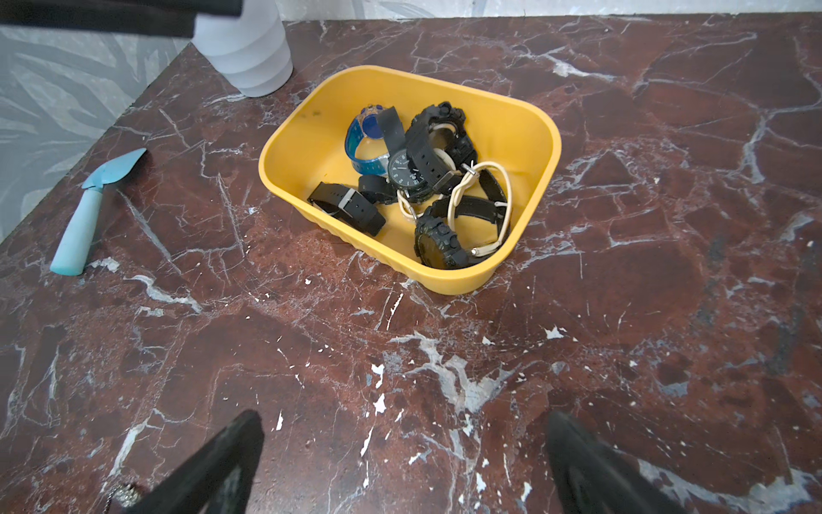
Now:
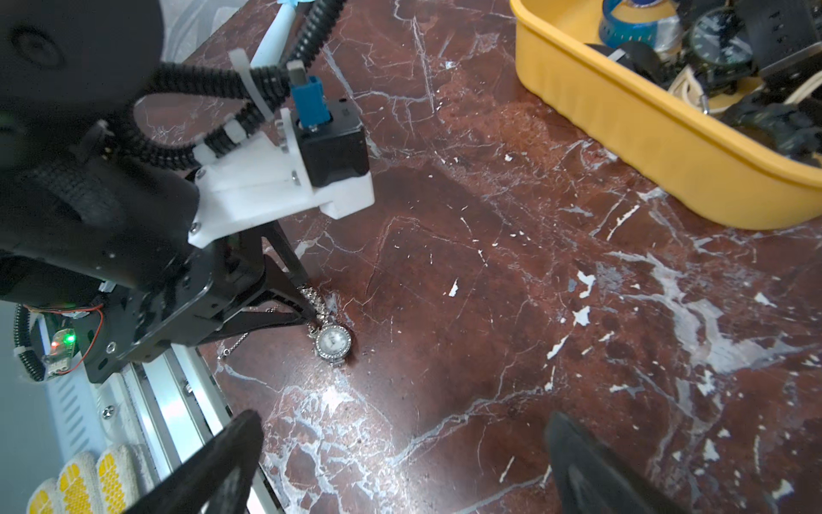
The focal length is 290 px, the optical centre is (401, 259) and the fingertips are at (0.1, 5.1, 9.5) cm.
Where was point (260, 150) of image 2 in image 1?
out of view
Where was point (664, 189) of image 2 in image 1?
[412, 278]
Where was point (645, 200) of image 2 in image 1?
[406, 288]
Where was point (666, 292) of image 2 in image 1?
[431, 359]
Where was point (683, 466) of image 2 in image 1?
[466, 506]
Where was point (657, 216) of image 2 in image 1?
[415, 298]
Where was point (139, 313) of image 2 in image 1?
out of view
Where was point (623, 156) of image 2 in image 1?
[381, 261]
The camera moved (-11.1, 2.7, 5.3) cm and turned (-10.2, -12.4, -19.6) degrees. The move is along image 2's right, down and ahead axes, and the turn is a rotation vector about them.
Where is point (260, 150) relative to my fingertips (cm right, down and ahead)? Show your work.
In image 1: out of view, so can't triangulate
Depth ≈ 13.2 cm
Right of the camera ≈ -6.4 cm
Down from the camera ≈ -4.6 cm
From the fingertips = (right, down, depth) − fingertips = (-6.4, -4.6, 13.2) − (0.1, 5.1, 9.5) = (-6.5, -9.7, 3.7) cm
Between the fingers? no
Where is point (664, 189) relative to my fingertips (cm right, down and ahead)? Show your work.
In image 1: (412, 278)
Lens distortion: small
With the camera's turn undone = (412, 278) rotated by (10.2, 12.4, 19.6) degrees = (477, 240)
Disparity in x = 477 − 664 = -187 px
Pixels from centre = 477 − 401 = 76 px
Depth = (focal length × move right − pixels from centre × move ahead) / disparity = (290 × (-11.1) − 76 × 5.3) / (-187) = (-3219 − 402.8) / (-187) = -3621.8 / (-187) = 19.4 cm
Right of the camera ≈ 17.7 cm
Down from the camera ≈ -4.4 cm
From the fingertips = (right, down, depth) − fingertips = (17.7, -4.4, 19.4) − (0.1, 5.1, 9.5) = (17.6, -9.5, 9.9) cm
Between the fingers? no
